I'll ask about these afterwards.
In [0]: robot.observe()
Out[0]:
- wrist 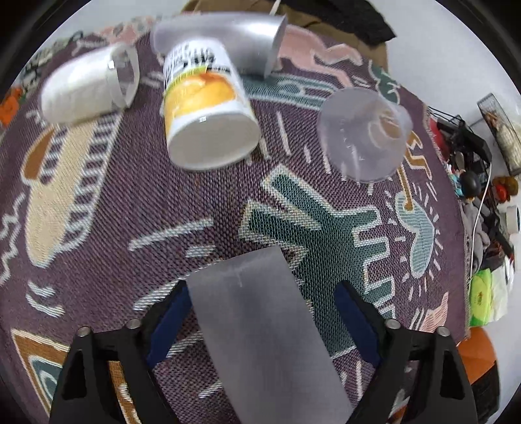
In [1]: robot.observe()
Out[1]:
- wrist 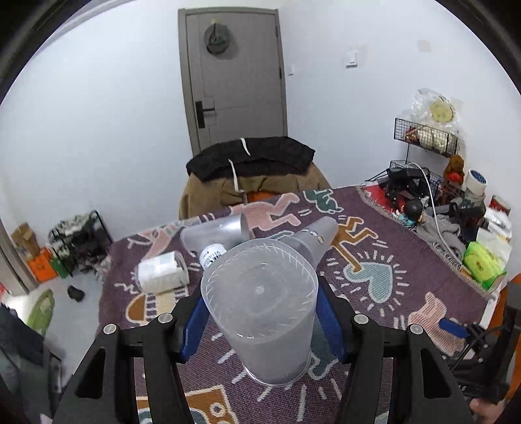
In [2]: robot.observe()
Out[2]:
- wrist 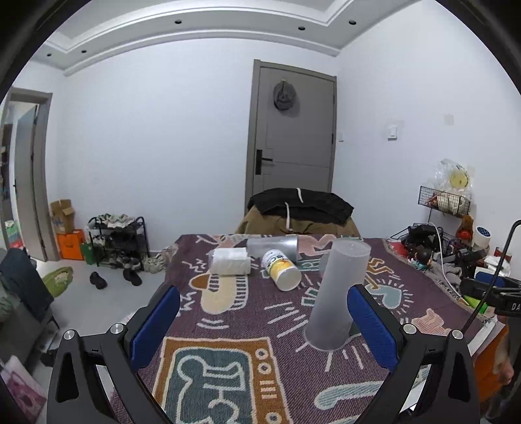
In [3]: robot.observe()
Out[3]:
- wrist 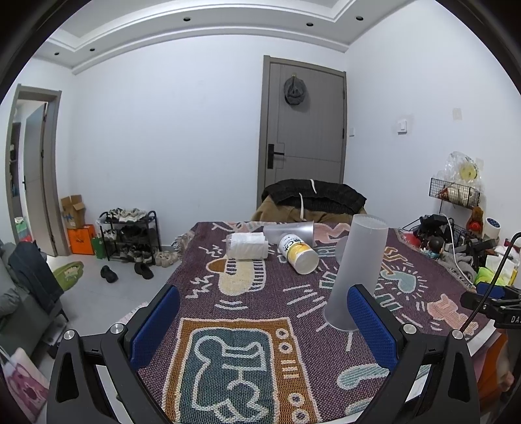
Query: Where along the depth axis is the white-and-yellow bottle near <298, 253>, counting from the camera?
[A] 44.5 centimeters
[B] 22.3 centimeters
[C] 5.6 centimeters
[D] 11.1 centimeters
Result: A
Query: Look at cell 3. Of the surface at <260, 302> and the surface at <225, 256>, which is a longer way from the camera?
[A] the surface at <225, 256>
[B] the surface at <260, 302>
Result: A
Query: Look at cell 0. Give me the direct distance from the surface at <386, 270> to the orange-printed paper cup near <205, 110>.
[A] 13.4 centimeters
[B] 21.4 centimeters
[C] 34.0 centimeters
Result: B
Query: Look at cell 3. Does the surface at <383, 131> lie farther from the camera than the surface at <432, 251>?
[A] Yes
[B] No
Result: A
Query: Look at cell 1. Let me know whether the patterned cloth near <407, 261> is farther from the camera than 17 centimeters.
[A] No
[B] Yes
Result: B
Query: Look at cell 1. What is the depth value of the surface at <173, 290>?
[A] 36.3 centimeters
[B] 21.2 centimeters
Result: A
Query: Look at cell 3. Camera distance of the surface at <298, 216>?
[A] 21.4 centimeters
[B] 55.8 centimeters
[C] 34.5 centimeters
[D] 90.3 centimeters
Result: D
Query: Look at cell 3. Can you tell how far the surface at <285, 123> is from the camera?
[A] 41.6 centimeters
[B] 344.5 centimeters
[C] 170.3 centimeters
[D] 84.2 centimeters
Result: C
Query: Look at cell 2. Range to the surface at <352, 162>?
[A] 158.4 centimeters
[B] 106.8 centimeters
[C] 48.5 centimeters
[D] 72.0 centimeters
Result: A
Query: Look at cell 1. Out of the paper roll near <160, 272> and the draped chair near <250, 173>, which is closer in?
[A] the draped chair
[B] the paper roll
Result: B
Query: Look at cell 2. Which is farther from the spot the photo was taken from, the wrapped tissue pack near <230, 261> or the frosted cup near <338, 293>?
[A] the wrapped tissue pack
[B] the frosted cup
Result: A
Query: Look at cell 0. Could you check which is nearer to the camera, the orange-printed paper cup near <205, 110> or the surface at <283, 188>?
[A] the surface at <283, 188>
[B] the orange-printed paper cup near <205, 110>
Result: B
